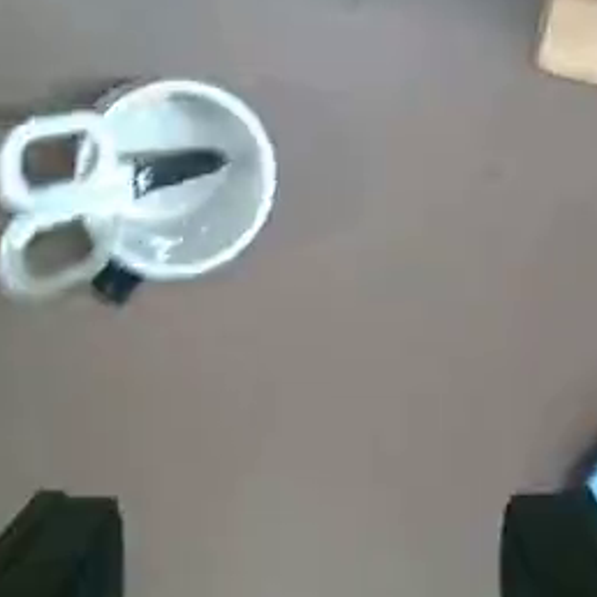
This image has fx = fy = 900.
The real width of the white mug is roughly 9.3 cm.
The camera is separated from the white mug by 48.6 cm.
